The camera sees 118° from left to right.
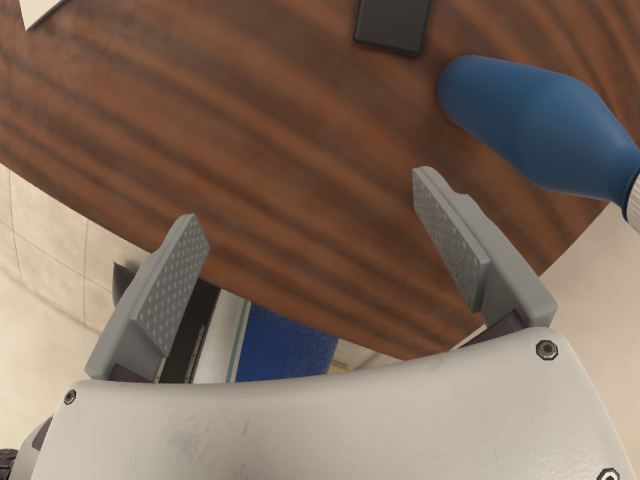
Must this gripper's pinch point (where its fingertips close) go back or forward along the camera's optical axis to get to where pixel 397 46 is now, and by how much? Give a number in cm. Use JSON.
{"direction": "forward", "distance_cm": 7.0}

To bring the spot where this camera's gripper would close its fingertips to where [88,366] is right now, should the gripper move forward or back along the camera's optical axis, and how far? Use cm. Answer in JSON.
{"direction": "back", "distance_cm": 7.5}

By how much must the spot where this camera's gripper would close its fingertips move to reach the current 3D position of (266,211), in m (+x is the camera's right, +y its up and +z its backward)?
(-0.048, 0.016, -0.175)

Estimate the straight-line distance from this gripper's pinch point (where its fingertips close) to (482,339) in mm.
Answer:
102

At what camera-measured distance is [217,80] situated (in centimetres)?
24.1

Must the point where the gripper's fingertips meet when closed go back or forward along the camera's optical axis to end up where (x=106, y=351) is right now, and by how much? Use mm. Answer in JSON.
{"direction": "back", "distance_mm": 71}

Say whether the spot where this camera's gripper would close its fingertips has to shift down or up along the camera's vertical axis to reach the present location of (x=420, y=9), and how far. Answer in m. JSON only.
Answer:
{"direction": "up", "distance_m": 0.173}

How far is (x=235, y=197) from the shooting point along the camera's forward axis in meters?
0.31

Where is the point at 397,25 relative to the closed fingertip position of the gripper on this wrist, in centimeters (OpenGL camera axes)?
(7.0, 15.9, -6.0)

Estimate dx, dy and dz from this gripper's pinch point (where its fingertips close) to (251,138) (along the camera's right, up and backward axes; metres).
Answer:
(-0.056, 0.080, -0.129)

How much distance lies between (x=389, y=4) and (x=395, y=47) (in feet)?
0.12

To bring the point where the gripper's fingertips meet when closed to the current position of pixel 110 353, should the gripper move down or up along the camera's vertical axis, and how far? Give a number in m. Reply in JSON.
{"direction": "down", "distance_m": 0.048}

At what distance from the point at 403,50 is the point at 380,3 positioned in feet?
0.15

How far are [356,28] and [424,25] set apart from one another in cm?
5.7

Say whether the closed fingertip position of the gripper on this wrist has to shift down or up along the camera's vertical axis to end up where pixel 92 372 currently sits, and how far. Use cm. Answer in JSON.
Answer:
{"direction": "down", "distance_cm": 5.3}

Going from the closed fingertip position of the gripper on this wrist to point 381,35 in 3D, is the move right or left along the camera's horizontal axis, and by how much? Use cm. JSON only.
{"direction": "right", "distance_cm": 5.8}

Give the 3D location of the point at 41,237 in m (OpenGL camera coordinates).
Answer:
(-1.561, 0.014, -1.252)

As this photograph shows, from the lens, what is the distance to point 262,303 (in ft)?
1.32

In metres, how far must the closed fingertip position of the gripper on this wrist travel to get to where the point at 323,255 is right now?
0.21

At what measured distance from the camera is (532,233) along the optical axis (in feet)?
1.09
